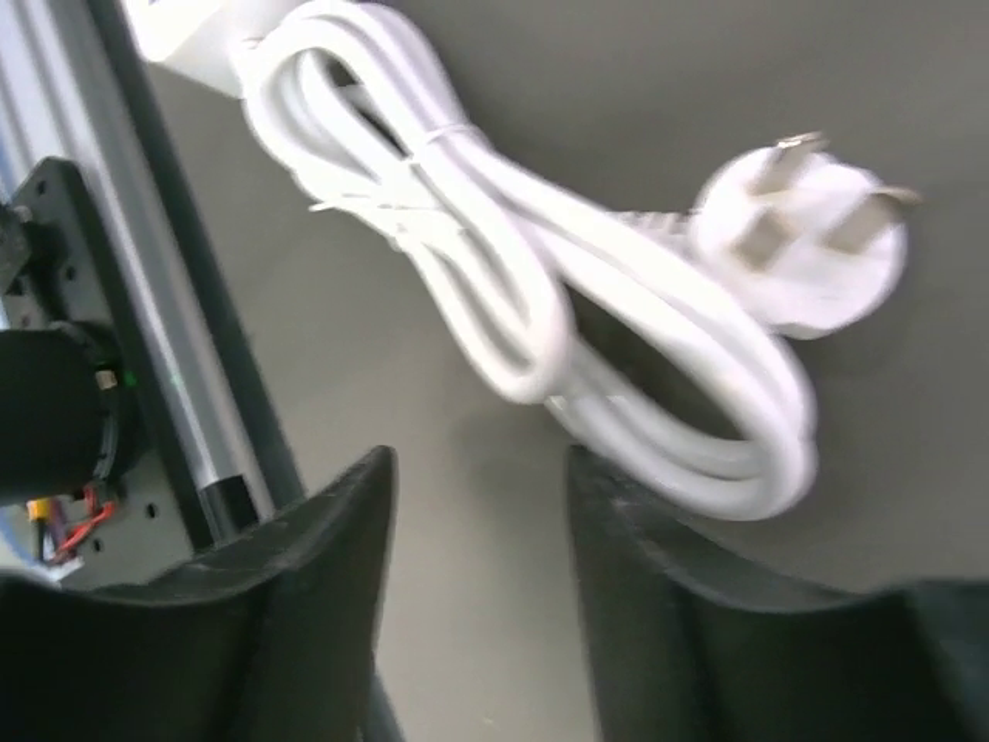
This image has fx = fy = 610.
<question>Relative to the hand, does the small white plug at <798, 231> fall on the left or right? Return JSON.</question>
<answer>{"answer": "right"}</answer>
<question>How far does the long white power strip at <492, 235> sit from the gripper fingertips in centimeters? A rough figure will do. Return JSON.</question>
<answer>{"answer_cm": 5}</answer>
